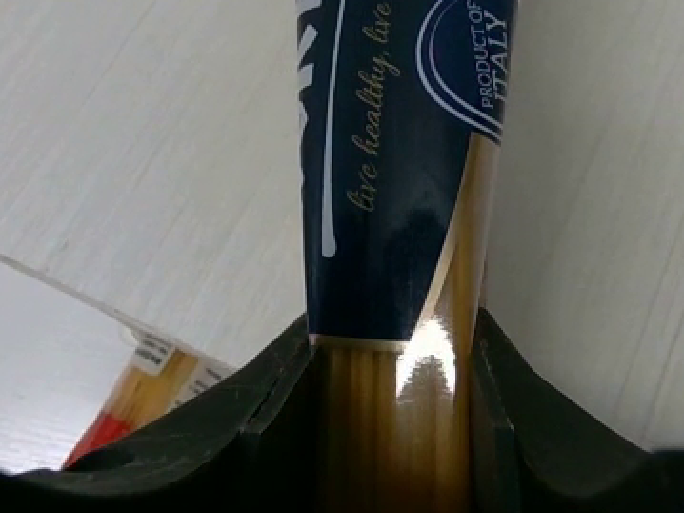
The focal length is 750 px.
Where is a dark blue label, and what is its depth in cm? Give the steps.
Position in the image: (404, 35)
Opposite edges: (300, 86), (506, 83)
Apparent size = √((506 - 300)² + (86 - 83)²) = 206 px
Physical size ≈ 3.6 cm
Distance from the camera = focal length × physical size / apparent size = 750 × 3.6 / 206 = 13.1 cm
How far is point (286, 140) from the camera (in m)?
0.195
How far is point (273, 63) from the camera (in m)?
0.203
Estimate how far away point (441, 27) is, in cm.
12.9
